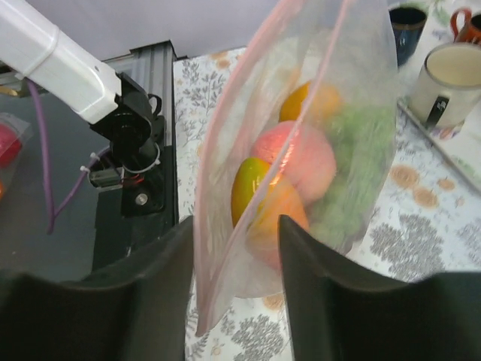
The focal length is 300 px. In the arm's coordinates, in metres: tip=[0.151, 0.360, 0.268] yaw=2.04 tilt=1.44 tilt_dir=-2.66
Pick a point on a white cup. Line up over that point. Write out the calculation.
White cup: at (446, 93)
Where the gripper would land: (267, 310)
Gap right in the image ≈ 0.255 m
Gap up in the image ≈ 0.246 m
Image right, in the arm's axes = (cos(yaw), sin(yaw)) = (cos(2.04), sin(2.04)) = (-0.452, 0.892)
Image up, in the arm's axes = (-sin(yaw), cos(yaw)) = (-0.892, -0.452)
Move = gap right × image right + gap up × image up = 0.255 × (-0.452, 0.892) + 0.246 × (-0.892, -0.452) = (-0.335, 0.116) m
New position = tip + move = (0.151, 0.360) + (-0.335, 0.116) = (-0.184, 0.476) m
Length of the move = √((-0.335)² + 0.116²) = 0.355 m
Lined up before the move (within 0.02 m)? 0.355 ≥ 0.02, so no
